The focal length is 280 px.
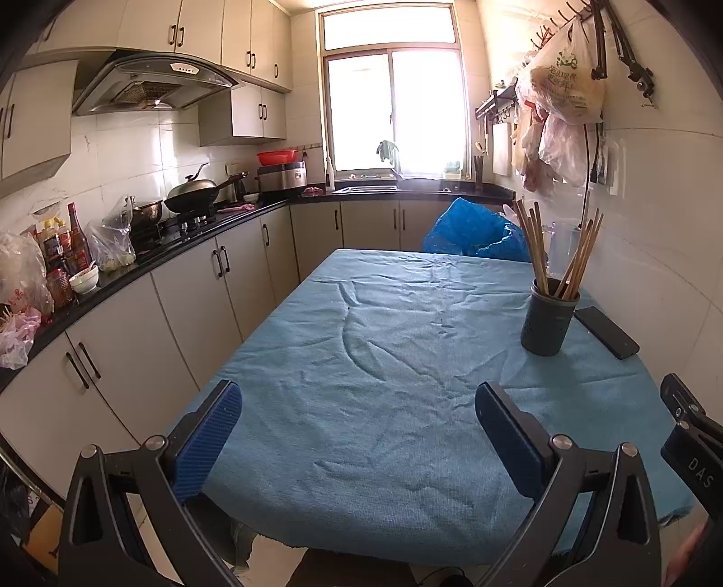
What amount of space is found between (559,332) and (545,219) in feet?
3.06

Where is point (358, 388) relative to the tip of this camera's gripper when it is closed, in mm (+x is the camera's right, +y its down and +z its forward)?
(0, 73, 204)

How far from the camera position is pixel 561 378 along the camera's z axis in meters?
0.31

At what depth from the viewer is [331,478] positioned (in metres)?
0.22

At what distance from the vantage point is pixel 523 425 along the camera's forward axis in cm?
7.3

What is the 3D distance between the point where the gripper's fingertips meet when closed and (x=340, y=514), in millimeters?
159

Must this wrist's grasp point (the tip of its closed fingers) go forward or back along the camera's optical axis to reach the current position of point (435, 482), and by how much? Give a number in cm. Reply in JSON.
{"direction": "forward", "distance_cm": 8.1}

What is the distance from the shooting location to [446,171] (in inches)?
76.86

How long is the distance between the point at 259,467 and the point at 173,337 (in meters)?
0.91

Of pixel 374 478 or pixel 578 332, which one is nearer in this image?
pixel 374 478

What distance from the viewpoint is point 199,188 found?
1125 millimetres

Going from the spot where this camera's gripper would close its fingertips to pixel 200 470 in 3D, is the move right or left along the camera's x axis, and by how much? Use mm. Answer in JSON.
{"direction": "left", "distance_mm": 52}

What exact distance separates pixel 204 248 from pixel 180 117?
1068mm

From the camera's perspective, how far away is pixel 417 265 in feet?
2.27

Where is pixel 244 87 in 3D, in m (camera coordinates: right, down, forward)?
(-0.764, -1.430, 1.320)

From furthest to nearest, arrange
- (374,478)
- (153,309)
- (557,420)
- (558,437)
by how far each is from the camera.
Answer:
1. (153,309)
2. (557,420)
3. (374,478)
4. (558,437)

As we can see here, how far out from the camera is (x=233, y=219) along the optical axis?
3.969ft

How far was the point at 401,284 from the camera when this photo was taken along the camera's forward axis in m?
0.59

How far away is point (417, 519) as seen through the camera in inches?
6.99

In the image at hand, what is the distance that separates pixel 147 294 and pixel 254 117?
148.5 centimetres

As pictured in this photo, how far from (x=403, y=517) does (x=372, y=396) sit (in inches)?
6.18

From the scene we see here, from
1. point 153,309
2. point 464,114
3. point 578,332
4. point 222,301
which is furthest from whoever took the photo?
point 464,114

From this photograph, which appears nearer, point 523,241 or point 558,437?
point 558,437

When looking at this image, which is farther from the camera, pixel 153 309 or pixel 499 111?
pixel 499 111

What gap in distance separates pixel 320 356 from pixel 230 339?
105.9 cm

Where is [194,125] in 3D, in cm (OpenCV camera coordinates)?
(-109.8, -117.6, 132.7)

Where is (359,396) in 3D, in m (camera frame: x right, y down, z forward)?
(0.000, 0.114, 0.323)
